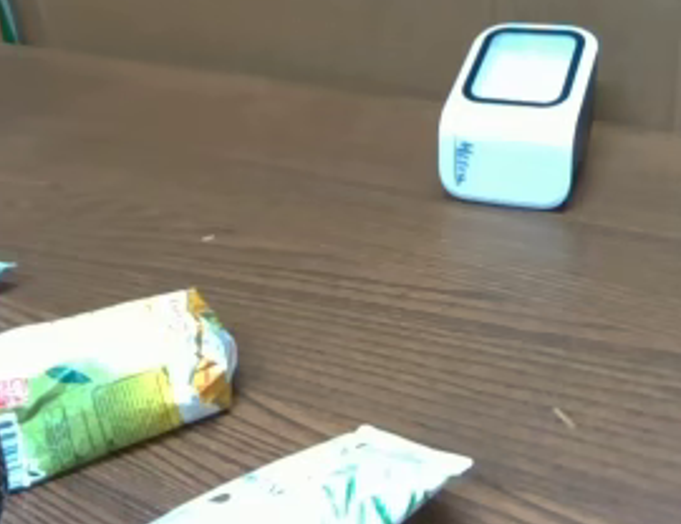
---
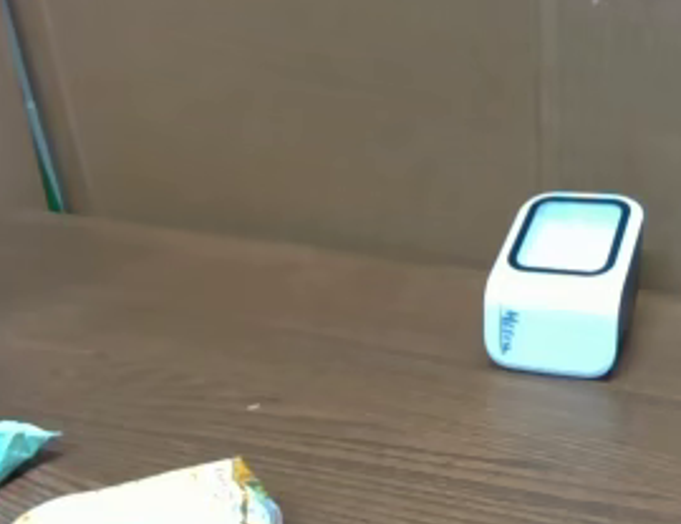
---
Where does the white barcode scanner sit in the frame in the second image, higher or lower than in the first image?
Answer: Lower.
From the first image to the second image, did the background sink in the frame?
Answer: Yes.
